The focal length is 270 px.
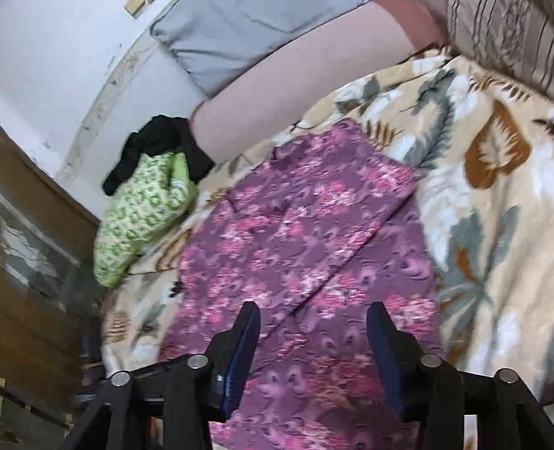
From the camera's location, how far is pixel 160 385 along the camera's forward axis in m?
0.070

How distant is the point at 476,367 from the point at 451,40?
2.088 ft

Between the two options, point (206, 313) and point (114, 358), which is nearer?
point (206, 313)

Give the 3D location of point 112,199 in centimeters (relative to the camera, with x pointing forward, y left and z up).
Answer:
(80.7, 56.6, 9.2)

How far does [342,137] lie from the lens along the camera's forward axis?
1.314 feet

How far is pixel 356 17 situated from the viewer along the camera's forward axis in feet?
1.675

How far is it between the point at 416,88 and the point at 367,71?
0.461ft

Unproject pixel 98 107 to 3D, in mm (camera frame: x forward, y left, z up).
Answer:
(922, 797, 520)

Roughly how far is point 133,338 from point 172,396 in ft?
2.076

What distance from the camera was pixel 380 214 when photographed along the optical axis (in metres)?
0.295

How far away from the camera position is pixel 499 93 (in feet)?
0.901

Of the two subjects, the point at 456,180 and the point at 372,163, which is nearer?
the point at 456,180

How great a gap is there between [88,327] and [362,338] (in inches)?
12.10

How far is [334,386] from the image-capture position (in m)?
0.217

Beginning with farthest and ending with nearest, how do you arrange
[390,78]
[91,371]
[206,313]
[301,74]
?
[301,74] > [390,78] > [206,313] > [91,371]

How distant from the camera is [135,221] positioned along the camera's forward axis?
0.723m

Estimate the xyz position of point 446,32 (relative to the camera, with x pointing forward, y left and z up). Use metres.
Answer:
(0.426, -0.377, 0.469)

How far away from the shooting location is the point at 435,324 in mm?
187

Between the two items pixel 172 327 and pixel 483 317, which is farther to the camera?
pixel 172 327

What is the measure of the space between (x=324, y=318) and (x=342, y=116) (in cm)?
45.0

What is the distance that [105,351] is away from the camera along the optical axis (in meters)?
0.525

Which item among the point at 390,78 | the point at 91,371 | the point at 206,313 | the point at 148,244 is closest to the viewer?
the point at 91,371

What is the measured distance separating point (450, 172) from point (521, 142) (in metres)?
0.104
